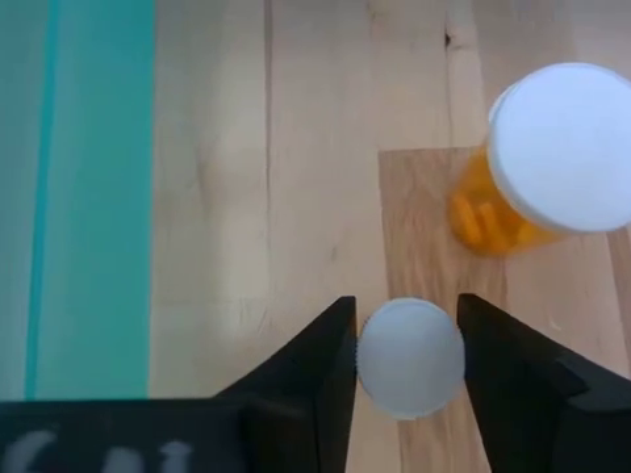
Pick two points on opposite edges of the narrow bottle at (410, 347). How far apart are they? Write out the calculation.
Physical span ≈ 2.6 cm
Endpoints: (410, 297), (410, 419)
Span in pixels = 419 - 297 = 122 px
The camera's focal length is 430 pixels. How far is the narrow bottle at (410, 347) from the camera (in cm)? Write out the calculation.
Depth = focal length × physical span / span in pixels = 430 × 2.6 / 122 = 9.2 cm
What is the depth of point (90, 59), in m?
0.173
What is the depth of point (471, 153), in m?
0.174
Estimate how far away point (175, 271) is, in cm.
15.9
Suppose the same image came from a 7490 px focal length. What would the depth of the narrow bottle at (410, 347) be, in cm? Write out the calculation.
Depth = focal length × physical span / span in pixels = 7490 × 2.6 / 122 = 159.6 cm
